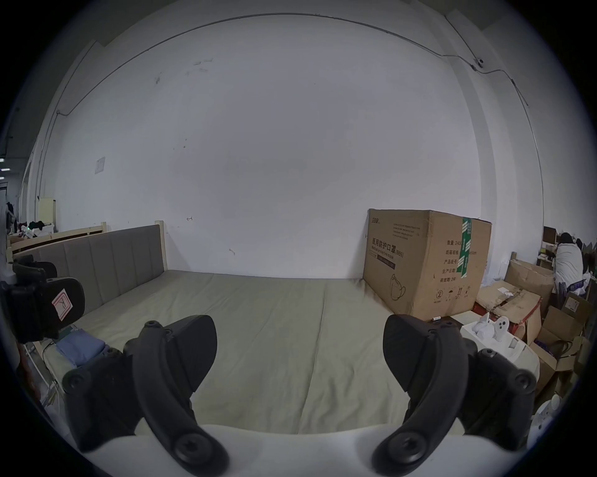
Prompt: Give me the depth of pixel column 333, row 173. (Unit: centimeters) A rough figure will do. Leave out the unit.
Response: 109

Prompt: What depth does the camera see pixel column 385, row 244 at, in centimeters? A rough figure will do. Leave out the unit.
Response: 91

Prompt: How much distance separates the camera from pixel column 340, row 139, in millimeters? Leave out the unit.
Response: 1049

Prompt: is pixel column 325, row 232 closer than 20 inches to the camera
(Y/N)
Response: N

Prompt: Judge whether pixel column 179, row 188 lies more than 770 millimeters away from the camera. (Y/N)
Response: Y

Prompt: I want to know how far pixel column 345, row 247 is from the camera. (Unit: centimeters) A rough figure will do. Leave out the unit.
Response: 117

